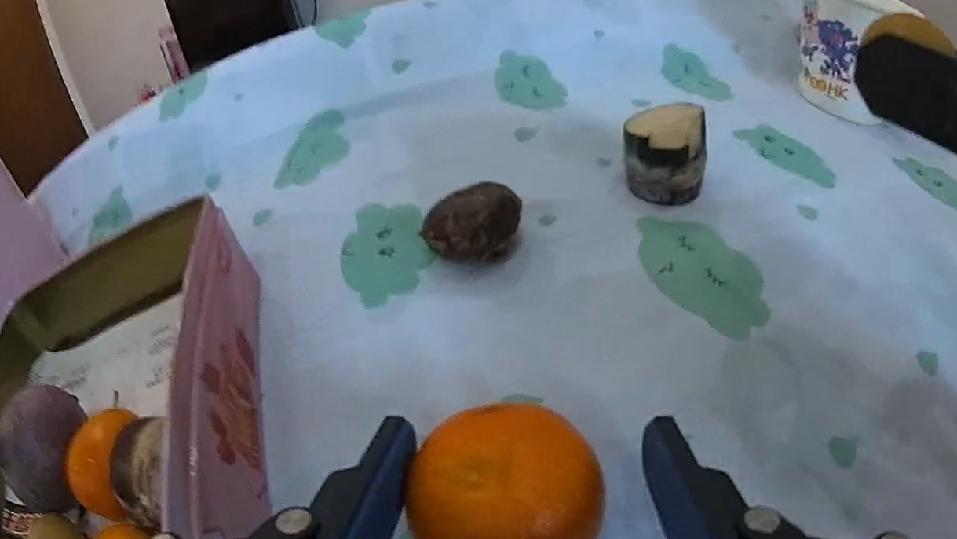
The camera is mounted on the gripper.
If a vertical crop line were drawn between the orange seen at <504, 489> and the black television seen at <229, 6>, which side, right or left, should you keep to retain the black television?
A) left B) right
A
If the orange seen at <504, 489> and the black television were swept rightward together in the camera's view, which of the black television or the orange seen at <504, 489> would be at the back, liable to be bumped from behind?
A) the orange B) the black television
B
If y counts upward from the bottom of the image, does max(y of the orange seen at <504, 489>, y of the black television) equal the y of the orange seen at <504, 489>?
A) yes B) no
B
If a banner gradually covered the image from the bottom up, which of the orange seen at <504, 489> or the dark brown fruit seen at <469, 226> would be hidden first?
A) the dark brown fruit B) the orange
B
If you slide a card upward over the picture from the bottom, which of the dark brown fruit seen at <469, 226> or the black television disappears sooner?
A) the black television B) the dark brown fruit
B
